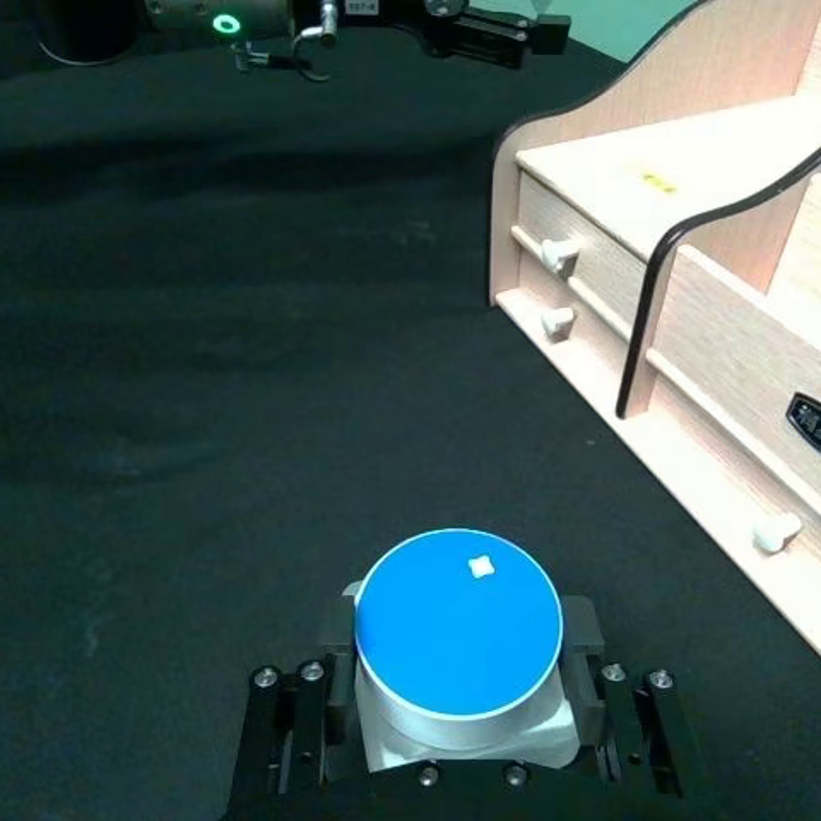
The true width of the blue lid is 4.6 cm.
